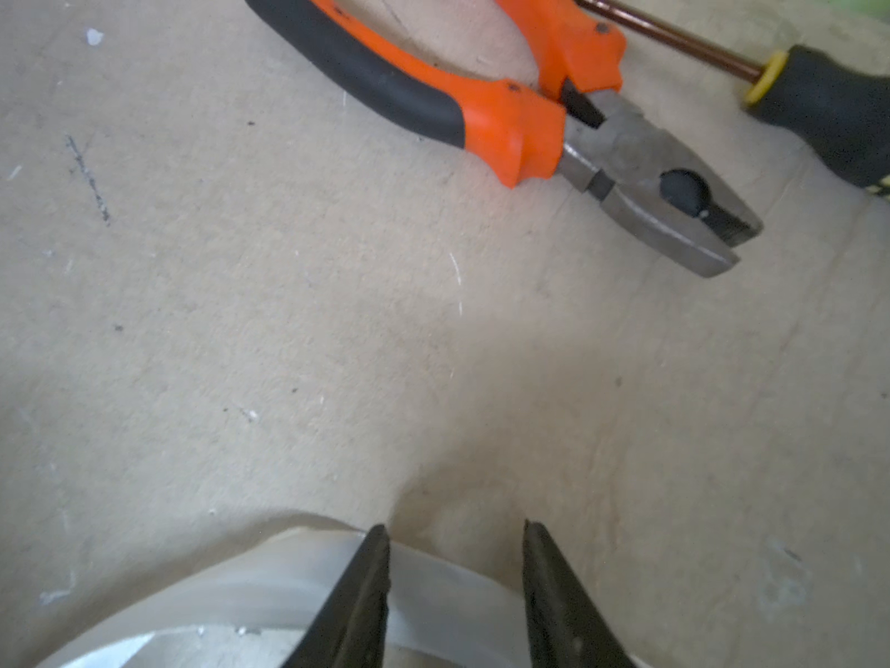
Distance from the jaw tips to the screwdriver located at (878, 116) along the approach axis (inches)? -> 2.2in
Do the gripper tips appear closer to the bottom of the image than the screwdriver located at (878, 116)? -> yes
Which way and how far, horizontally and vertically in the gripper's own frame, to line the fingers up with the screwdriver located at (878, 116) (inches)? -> 4.6in to the right; 3.6in up
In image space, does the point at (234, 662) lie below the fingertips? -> yes
